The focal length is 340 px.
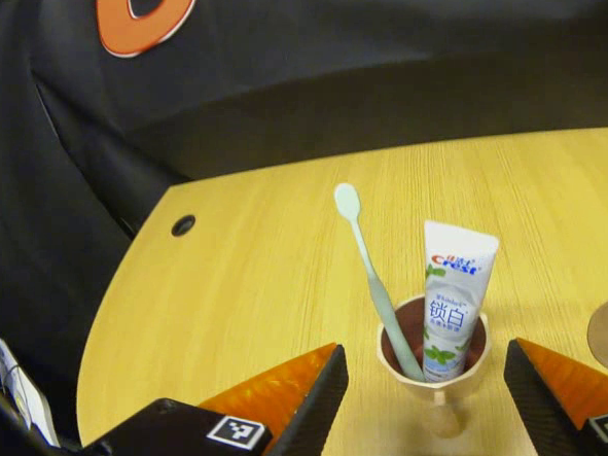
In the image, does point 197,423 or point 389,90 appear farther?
point 389,90

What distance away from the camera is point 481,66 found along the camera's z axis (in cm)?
32.0

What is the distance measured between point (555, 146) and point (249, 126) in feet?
1.531

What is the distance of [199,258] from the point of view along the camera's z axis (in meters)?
0.461

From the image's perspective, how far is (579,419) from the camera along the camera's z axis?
0.055 meters

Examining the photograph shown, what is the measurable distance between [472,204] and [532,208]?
0.072 m

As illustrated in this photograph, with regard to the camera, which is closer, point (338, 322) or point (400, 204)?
point (338, 322)

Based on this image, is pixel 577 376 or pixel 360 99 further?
pixel 360 99

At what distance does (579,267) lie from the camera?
232 millimetres

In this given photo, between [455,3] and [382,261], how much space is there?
0.352m

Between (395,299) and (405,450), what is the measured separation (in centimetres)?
16.4

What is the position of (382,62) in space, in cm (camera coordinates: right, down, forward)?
(8.2, -23.7, 36.0)

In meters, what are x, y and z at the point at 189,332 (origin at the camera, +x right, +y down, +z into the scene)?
(-0.151, 0.141, 0.373)

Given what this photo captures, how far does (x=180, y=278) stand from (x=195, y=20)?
1.353ft

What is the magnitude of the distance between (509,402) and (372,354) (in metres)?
0.129

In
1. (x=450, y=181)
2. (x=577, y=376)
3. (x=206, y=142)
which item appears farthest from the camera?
(x=206, y=142)

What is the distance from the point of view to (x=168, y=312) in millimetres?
411

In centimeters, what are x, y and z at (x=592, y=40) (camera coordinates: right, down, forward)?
(32.7, -27.7, 22.5)

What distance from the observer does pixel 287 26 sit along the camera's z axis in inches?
14.18

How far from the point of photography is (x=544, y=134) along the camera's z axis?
0.378 metres

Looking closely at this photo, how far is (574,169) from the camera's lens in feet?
1.020

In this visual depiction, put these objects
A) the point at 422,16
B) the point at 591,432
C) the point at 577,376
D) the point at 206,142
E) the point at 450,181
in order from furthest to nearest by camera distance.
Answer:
the point at 206,142 > the point at 450,181 > the point at 422,16 > the point at 577,376 > the point at 591,432

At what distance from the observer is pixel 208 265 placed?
17.44 inches
